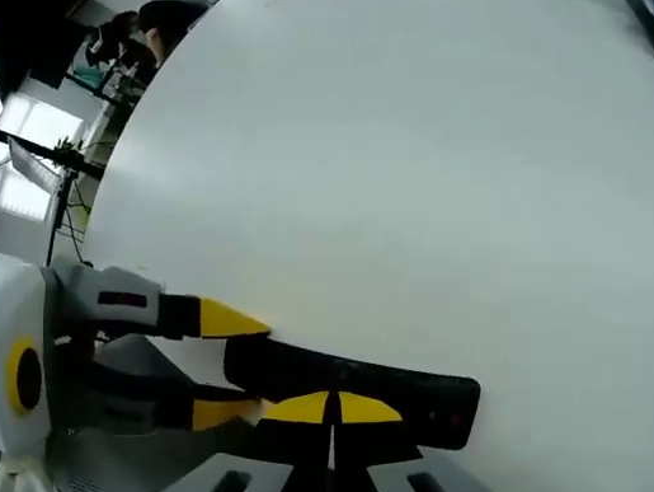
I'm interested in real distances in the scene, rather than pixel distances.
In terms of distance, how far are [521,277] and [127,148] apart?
0.67 metres

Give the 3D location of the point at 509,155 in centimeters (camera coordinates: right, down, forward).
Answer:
(10.4, -5.4, 12.1)

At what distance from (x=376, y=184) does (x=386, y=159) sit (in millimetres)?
18

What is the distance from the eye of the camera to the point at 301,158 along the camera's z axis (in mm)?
186

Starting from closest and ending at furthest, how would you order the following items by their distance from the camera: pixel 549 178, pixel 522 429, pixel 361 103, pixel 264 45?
pixel 522 429 → pixel 549 178 → pixel 361 103 → pixel 264 45

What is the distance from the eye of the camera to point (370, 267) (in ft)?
0.47

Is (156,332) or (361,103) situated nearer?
(156,332)

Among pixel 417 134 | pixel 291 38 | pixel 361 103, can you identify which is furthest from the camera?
pixel 291 38

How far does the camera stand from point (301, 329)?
154 millimetres

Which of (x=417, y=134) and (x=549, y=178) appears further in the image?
(x=417, y=134)

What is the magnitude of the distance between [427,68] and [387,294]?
0.17 metres

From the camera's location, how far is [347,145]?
6.73 inches

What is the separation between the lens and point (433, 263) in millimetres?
130

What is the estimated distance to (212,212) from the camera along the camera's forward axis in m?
0.22

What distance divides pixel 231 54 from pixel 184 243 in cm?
30.1

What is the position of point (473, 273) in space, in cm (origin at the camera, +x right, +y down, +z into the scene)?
(7.3, 1.3, 11.9)

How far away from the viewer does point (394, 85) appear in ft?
0.55

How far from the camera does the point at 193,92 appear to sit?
12.89 inches

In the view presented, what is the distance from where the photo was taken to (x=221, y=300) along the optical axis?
18.9 cm

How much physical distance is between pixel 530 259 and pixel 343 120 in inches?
5.91

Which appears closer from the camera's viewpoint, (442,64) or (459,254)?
(459,254)

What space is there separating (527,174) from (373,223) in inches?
3.77

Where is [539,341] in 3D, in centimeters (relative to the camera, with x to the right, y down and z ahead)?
(10.4, 4.5, 9.5)
